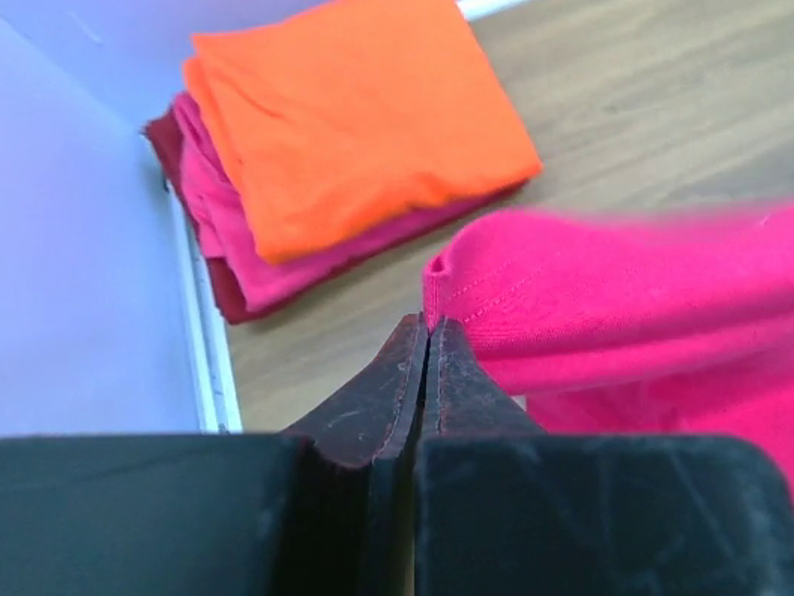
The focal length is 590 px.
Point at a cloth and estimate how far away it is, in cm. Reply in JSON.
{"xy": [353, 113], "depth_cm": 42.4}
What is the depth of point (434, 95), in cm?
43.4
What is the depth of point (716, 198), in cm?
44.8
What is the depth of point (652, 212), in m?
0.452
